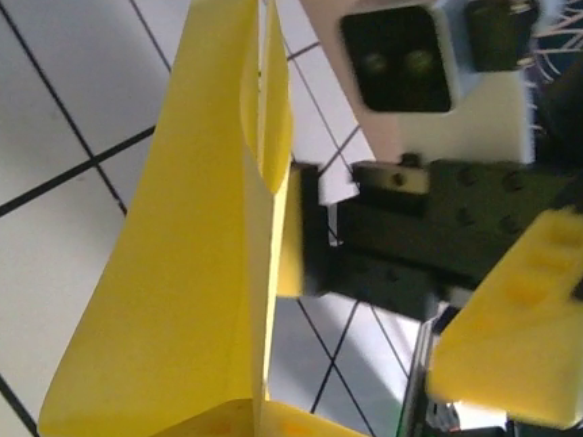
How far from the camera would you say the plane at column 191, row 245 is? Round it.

13 centimetres

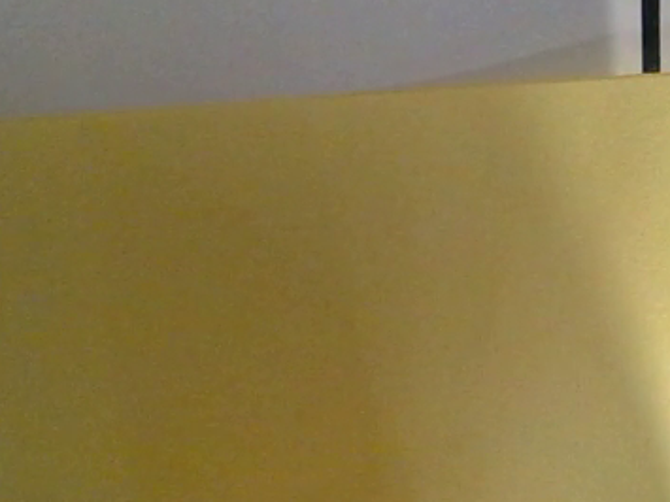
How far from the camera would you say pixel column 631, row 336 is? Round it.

11 centimetres

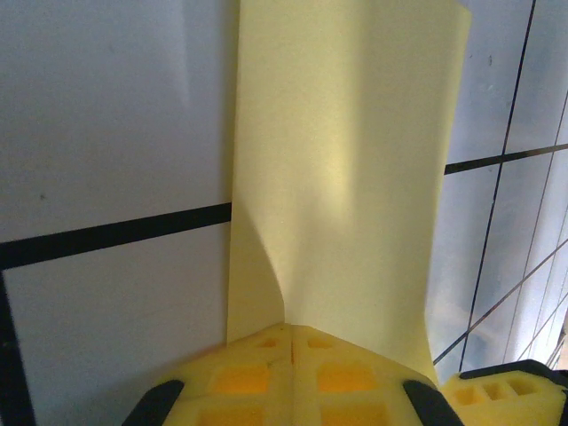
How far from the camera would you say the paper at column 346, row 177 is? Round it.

10 centimetres

